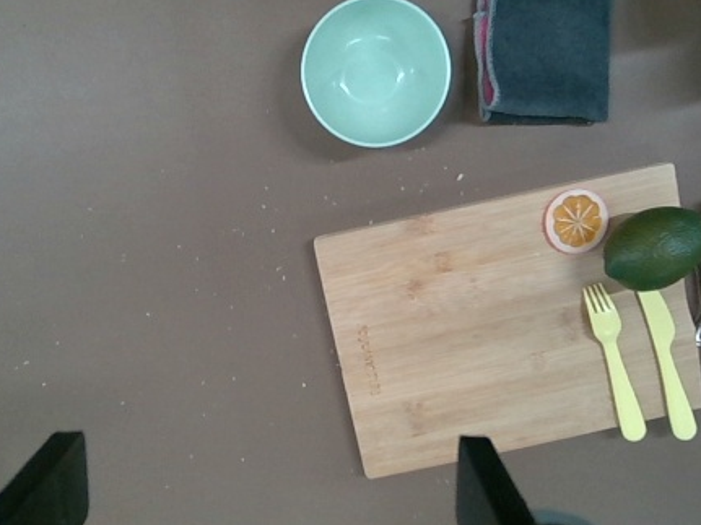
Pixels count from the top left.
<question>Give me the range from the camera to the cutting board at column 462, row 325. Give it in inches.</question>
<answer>Looking through the camera, the cutting board at column 462, row 325 is about 22.6 inches away.</answer>
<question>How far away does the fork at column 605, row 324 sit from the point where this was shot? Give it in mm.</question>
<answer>Relative to the camera, the fork at column 605, row 324 sits at a depth of 565 millimeters.</answer>
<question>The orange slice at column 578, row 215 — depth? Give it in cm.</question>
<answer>From where the picture was taken, the orange slice at column 578, row 215 is about 55.7 centimeters away.</answer>
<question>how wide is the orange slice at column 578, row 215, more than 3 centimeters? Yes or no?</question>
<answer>yes</answer>
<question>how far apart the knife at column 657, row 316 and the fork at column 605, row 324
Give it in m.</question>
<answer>The 3D distance between the knife at column 657, row 316 and the fork at column 605, row 324 comes to 0.052 meters.</answer>
